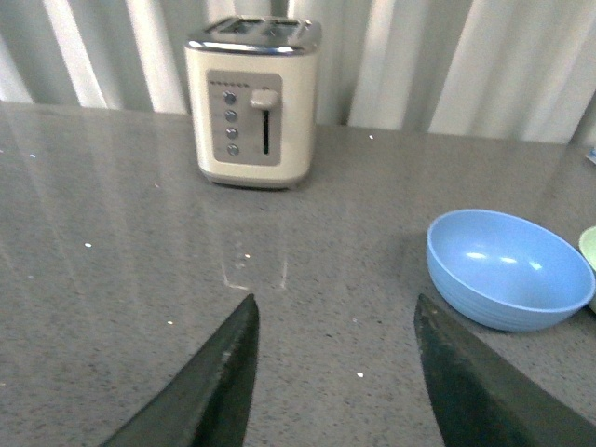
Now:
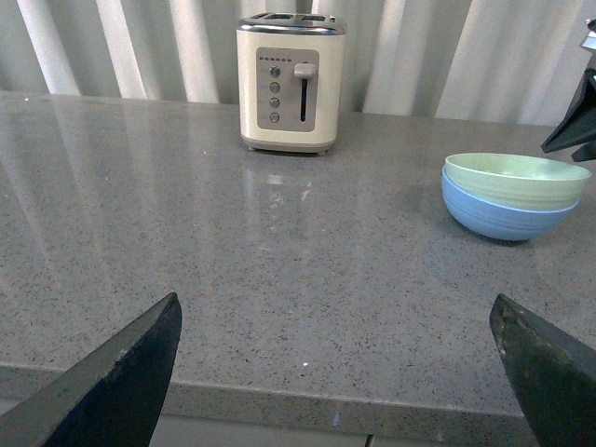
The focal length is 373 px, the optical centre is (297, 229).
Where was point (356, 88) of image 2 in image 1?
[340, 98]
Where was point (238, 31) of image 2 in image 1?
[186, 48]
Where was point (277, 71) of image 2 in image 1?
[233, 98]
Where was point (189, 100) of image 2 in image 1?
[155, 109]
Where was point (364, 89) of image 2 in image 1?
[349, 99]
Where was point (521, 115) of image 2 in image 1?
[527, 128]
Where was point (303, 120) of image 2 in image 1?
[266, 153]
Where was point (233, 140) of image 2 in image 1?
[194, 166]
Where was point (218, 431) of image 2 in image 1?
out of view
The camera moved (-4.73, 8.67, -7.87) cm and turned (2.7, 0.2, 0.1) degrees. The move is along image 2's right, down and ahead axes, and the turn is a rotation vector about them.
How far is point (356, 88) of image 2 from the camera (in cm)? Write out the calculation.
Same point in image 1: (340, 98)
Lens distortion: small
Corrected for the turn = (340, 98) rotated by (-2.7, -0.2, -0.1) degrees = (338, 117)
Shift in y = 117 - 88 = 29 px
Pixels from centre = 117 - 229 = -112 px
Depth = (focal length * move down - pixels from centre * move ahead) / shift = (373 * 8.67 - (-112) * (-7.87)) / 29 = (3233.91 - 881.44) / 29 = 2352.47 / 29 = 81.1 cm
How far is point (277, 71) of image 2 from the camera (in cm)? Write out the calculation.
Same point in image 1: (233, 98)
Lens distortion: small
Corrected for the turn = (233, 98) rotated by (-2.7, -0.2, -0.1) degrees = (232, 117)
Shift in y = 117 - 71 = 46 px
Pixels from centre = 117 - 229 = -112 px
Depth = (focal length * move down - pixels from centre * move ahead) / shift = (373 * 8.67 - (-112) * (-7.87)) / 46 = (3233.91 - 881.44) / 46 = 2352.47 / 46 = 51.1 cm
